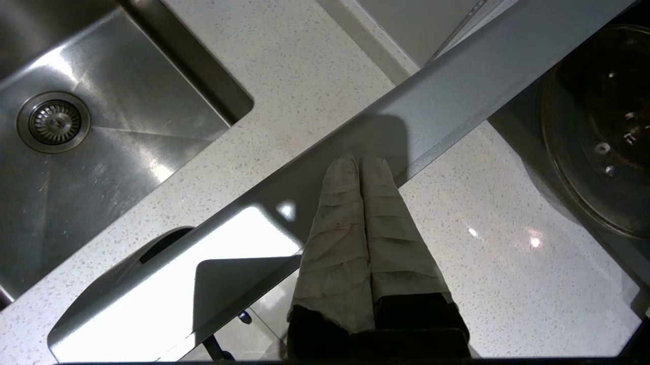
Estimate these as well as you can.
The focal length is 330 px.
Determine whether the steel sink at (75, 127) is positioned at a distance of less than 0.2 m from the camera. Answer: no
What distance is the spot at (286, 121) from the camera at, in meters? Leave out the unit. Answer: 0.423
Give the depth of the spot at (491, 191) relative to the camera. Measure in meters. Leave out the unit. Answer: 0.433
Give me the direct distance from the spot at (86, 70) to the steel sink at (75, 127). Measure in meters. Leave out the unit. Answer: 0.078
